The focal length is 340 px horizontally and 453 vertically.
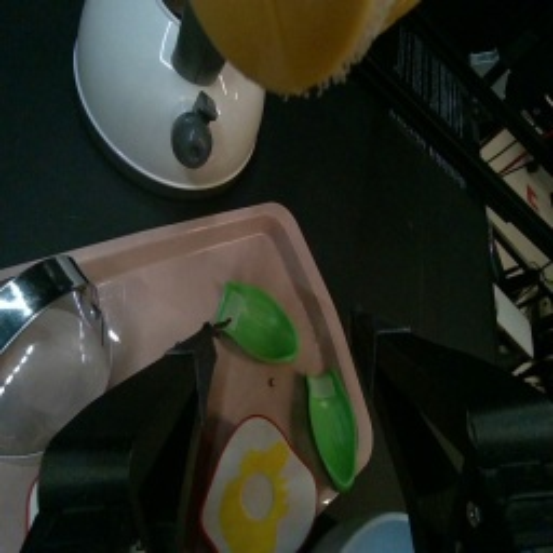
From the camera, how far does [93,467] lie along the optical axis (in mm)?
69

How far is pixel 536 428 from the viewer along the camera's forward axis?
0.072 metres

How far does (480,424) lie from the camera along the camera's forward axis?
0.072m

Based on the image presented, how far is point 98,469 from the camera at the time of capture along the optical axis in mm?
69

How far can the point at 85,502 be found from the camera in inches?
2.70

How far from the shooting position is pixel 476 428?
2.82 inches

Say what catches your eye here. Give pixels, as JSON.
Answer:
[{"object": "metal utensil", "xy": [57, 348]}, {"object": "white lidded pot", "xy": [163, 98]}, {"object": "pink tray", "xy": [195, 245]}]

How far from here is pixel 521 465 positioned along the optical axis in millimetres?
72
